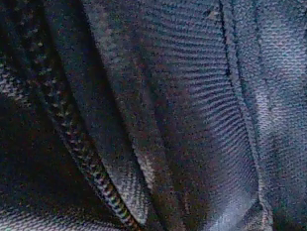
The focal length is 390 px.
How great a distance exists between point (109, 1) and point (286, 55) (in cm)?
4.6

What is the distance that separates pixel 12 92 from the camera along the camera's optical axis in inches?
3.03

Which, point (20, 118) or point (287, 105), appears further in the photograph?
point (287, 105)

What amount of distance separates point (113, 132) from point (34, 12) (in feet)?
0.095

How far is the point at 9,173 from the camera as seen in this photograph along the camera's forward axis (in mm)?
82

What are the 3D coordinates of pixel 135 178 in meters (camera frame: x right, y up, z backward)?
(-0.004, -0.014, -0.088)

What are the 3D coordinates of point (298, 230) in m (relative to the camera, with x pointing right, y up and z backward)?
(0.045, -0.035, -0.119)

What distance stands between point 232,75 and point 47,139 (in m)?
0.046

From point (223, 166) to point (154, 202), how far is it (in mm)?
23

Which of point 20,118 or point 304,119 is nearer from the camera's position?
point 20,118

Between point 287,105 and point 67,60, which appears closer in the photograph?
point 67,60

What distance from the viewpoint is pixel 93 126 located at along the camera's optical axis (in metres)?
0.081

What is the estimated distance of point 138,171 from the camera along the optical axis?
89mm

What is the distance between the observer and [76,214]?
9.0cm

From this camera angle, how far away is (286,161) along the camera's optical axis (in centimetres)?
10.8

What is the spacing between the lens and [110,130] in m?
0.083

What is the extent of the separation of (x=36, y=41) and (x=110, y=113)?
0.069 feet

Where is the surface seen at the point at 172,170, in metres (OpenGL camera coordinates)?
(0.005, -0.014, -0.095)

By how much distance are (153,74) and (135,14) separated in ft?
0.044

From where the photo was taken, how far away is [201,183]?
0.333 ft

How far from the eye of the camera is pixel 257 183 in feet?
0.384
